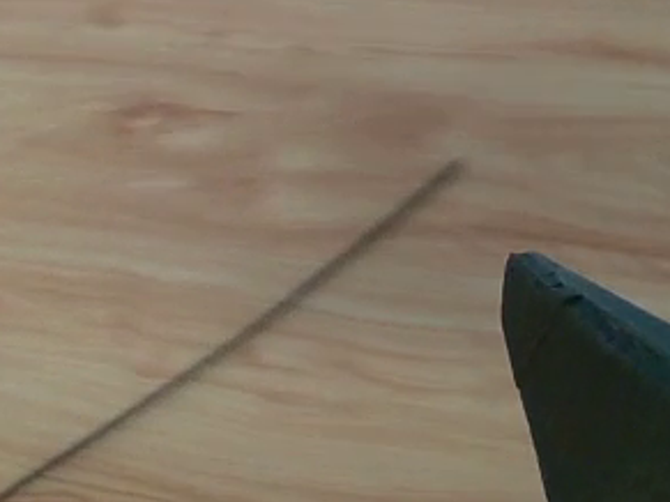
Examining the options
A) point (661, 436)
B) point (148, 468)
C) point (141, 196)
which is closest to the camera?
point (661, 436)

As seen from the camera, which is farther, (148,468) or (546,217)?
(546,217)

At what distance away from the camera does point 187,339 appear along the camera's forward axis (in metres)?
0.351

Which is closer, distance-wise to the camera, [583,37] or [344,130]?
[344,130]

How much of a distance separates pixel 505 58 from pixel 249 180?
13.9cm

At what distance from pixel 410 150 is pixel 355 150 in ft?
0.080

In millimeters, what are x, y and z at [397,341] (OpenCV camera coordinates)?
(23, 34, 354)

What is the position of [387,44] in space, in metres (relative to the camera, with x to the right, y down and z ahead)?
(0.025, -0.100, 0.432)

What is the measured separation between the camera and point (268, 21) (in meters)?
0.437

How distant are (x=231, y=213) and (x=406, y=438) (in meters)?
0.117

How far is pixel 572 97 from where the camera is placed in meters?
0.418

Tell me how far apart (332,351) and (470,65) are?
0.160 m

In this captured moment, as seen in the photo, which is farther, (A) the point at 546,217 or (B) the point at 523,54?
(B) the point at 523,54

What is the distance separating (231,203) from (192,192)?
0.060 ft

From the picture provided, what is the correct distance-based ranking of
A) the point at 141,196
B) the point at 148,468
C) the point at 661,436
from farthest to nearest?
the point at 141,196 > the point at 148,468 > the point at 661,436

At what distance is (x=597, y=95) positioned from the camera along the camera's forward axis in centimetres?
41.9

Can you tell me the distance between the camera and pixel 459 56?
428 mm

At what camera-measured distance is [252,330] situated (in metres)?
0.353

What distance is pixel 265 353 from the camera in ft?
1.146

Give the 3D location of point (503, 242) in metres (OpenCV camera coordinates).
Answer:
(0.068, -0.004, 0.378)

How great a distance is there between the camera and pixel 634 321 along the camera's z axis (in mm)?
115

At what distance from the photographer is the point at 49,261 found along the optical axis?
0.365 meters

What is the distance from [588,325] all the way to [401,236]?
0.257 meters
